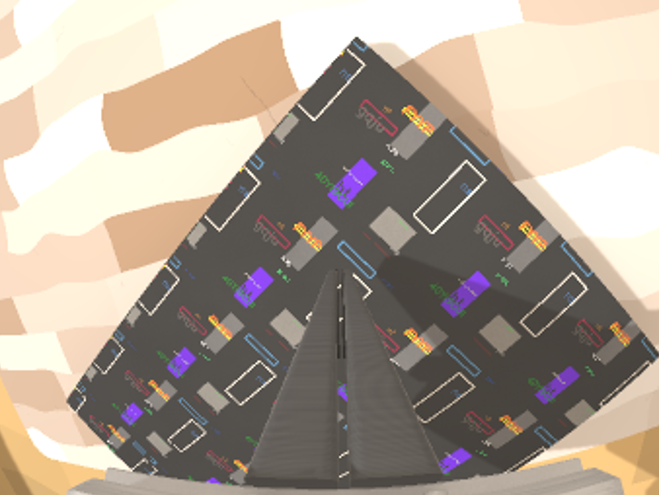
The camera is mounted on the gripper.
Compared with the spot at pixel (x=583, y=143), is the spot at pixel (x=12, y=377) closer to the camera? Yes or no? no
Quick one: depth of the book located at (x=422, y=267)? about 14.4cm
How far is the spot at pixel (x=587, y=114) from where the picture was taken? about 13.0cm
